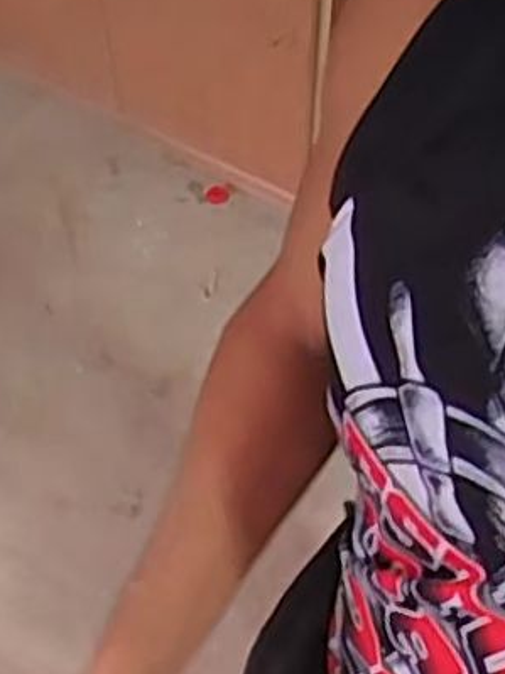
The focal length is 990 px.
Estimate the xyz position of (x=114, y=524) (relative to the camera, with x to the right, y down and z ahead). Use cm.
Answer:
(-22.0, 29.7, 155.6)

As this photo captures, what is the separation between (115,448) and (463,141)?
1.381 metres

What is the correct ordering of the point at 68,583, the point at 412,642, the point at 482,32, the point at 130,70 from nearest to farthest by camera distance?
the point at 482,32, the point at 412,642, the point at 68,583, the point at 130,70

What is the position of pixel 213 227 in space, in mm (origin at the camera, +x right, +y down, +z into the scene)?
(-74, -208, 1863)

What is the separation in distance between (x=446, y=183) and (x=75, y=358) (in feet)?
4.622

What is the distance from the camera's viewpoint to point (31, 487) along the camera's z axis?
5.189 ft

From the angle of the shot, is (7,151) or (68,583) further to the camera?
(7,151)

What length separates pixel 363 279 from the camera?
0.337 metres

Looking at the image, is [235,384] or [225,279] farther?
[225,279]

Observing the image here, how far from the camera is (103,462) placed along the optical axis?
160.5 cm

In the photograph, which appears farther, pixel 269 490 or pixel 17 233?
pixel 17 233

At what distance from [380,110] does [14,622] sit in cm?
133.4

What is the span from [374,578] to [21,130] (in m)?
1.655

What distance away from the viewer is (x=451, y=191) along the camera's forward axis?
294mm

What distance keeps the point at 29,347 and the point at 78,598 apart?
425mm

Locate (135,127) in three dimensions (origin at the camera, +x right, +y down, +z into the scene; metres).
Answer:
(-0.219, -0.394, 1.834)

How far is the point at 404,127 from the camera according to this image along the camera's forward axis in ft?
1.015

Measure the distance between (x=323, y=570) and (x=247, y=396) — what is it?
0.540 ft

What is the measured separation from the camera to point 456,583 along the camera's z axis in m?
0.355

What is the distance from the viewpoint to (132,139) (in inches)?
77.00

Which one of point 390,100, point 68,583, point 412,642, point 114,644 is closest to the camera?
point 390,100

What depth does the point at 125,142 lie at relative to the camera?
195.9 cm

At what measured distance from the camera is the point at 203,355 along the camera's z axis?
5.612 feet
